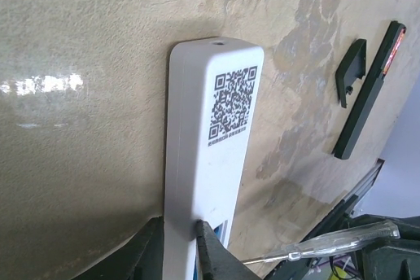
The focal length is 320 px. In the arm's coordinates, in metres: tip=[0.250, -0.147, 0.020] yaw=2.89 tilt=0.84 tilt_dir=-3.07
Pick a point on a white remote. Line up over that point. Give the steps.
White remote: at (216, 155)
Where the gripper would land: (179, 225)
Offset right in the image ≈ 0.013 m
Offset up in the image ≈ 0.036 m
Image right, in the arm's axes = (cos(yaw), sin(yaw)) = (cos(2.89), sin(2.89)) = (-0.969, 0.249)
Image up, in the arm's axes = (-sin(yaw), cos(yaw)) = (-0.249, -0.969)
Move = offset right × image right + offset up × image up = 0.013 × (-0.969, 0.249) + 0.036 × (-0.249, -0.969) = (-0.022, -0.032) m
New position = tip + move = (0.250, -0.147) + (-0.022, -0.032) = (0.228, -0.179) m
Distance to move = √((-0.022)² + (-0.032)²) = 0.039 m
Lined up to begin with (within 0.02 m)? 0.039 ≥ 0.02, so no
